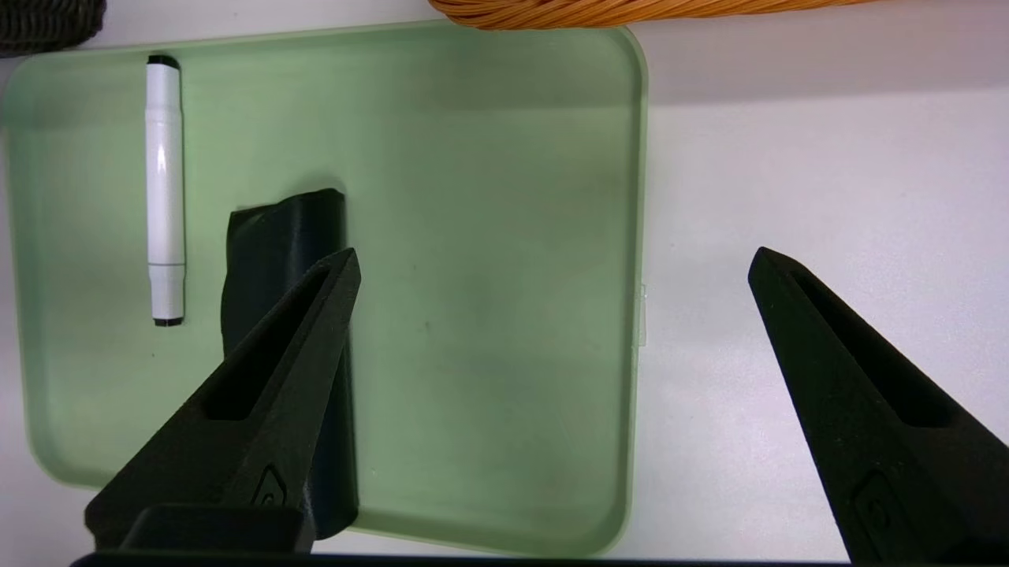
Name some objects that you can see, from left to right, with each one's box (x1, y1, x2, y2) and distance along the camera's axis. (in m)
- green plastic tray: [2, 23, 646, 555]; 0.260 m
- white marker: [146, 55, 185, 327]; 0.286 m
- black rolled pouch: [221, 188, 359, 539]; 0.248 m

